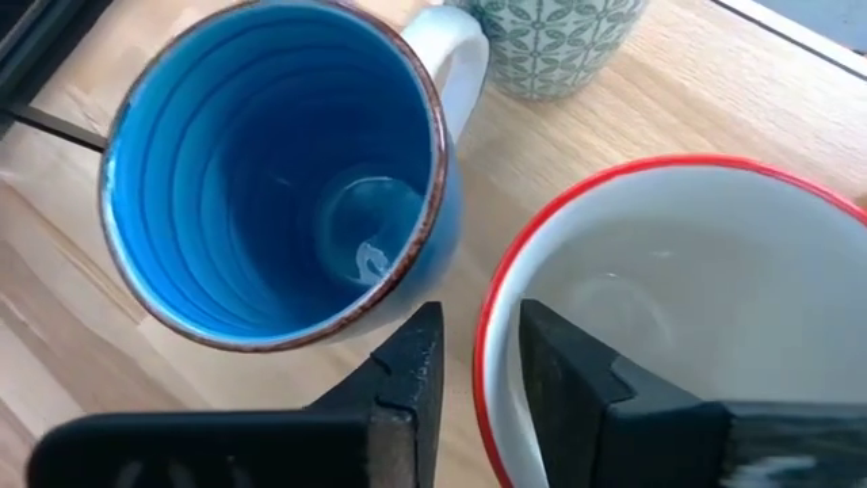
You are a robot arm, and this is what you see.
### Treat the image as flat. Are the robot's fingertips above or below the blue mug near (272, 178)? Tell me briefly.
In the image, the robot's fingertips are below the blue mug near (272, 178).

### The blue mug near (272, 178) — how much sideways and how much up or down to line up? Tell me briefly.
About 7.2 cm to the left and 2.2 cm up.

